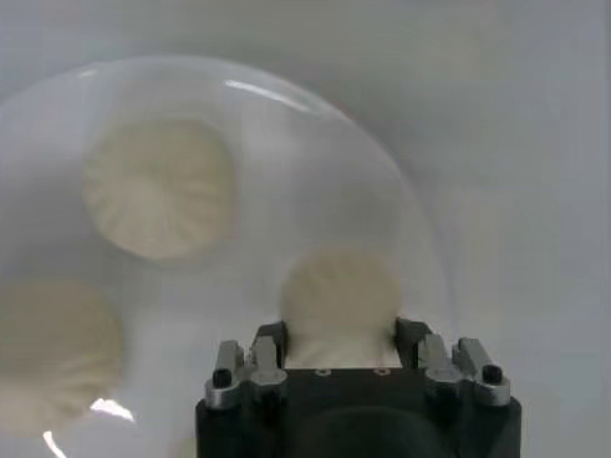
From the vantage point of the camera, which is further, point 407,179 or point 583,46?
point 583,46

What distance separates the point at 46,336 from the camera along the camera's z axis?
218 mm

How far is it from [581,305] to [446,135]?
170mm

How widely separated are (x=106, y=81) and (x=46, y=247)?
0.097 metres

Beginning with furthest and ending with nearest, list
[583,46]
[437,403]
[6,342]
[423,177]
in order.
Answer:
[583,46], [423,177], [6,342], [437,403]

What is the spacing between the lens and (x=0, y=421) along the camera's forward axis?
209 mm

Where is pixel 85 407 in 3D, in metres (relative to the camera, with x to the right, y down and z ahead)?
(-0.118, 0.096, 0.222)

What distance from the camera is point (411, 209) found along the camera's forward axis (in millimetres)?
261

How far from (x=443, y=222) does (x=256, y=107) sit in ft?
0.482

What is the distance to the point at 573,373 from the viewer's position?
300mm

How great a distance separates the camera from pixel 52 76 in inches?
9.49

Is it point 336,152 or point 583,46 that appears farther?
point 583,46

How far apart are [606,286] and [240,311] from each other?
283 millimetres

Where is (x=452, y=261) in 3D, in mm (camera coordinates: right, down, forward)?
(103, 23, 282)

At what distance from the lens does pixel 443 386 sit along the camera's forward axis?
0.146m

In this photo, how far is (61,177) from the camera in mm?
232

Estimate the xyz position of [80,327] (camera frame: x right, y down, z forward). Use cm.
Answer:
(-12.1, 5.4, 22.5)

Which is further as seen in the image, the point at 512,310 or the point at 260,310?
the point at 512,310

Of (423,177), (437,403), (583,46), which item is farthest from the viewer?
(583,46)

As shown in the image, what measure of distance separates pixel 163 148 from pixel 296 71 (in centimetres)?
9.9

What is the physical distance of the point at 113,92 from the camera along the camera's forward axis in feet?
0.763

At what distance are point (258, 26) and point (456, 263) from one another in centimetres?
20.6

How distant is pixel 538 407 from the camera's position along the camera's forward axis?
11.53 inches
